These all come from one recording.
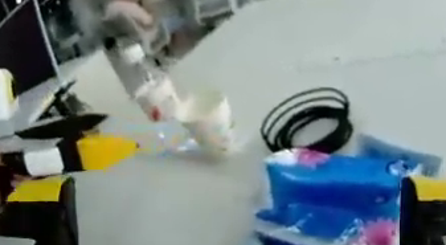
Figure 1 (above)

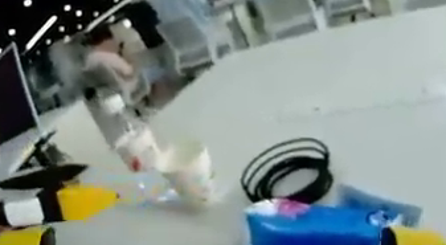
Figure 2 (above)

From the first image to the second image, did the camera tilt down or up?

up

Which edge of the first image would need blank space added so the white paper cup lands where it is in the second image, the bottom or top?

top

